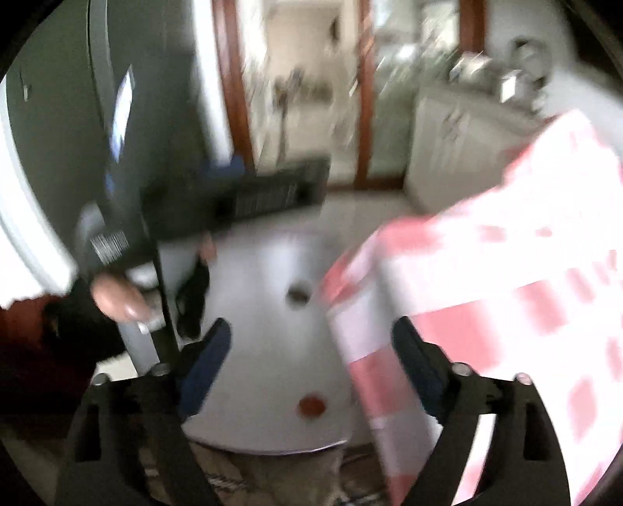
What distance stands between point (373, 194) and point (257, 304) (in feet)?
4.315

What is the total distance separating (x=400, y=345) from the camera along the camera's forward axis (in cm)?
9.9

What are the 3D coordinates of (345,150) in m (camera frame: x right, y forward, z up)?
(0.208, 1.411, 0.691)

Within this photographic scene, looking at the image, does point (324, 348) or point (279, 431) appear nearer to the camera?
point (279, 431)

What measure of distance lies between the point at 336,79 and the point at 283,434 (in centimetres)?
151.0

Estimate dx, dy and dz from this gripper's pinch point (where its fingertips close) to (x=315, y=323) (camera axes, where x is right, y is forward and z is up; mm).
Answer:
(3, 260, -71)

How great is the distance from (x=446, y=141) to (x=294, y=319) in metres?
1.057

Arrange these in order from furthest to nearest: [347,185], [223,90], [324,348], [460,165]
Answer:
[347,185], [223,90], [460,165], [324,348]

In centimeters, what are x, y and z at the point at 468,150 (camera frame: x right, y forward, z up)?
(64.3, 76.9, 44.8)

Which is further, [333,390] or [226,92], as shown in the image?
[226,92]

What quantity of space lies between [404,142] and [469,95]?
709 mm

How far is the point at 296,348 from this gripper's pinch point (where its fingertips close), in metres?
0.257

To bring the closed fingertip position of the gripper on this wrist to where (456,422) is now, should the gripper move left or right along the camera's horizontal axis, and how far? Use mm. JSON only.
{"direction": "right", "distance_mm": 40}

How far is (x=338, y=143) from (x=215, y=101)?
2.578 feet

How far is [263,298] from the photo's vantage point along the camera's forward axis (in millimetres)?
415

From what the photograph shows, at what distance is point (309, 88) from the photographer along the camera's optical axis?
1115mm

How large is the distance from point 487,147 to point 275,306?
0.903m

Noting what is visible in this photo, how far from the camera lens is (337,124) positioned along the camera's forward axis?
1290 millimetres

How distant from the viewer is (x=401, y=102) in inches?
45.22

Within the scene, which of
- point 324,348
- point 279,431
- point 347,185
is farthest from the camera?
point 347,185

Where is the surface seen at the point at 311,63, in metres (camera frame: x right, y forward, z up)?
(-0.009, 1.007, 1.081)

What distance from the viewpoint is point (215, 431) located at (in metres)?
0.258

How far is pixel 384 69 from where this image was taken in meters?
1.010

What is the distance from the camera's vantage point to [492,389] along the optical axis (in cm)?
6.1

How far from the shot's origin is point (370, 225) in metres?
1.275

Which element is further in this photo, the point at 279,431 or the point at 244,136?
the point at 244,136

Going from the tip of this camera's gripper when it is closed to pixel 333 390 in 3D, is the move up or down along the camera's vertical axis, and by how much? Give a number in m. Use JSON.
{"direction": "down", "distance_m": 0.155}
